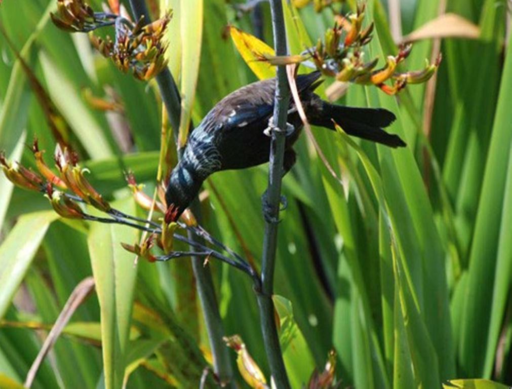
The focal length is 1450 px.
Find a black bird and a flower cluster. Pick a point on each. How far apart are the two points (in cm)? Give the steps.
Black bird: at (249, 139), depth ≈ 180.6 cm
Flower cluster: at (352, 57), depth ≈ 139.8 cm
Difference across the image ≈ 11.9 cm
Depth difference = 180.6 − 139.8 = 40.8 cm
Distance = √(difference across the image² + depth difference²) = √(11.9² + 40.8²) = 42.5 cm
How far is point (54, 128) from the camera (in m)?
2.24
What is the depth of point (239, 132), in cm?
179.4
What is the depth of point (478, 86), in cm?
229.9
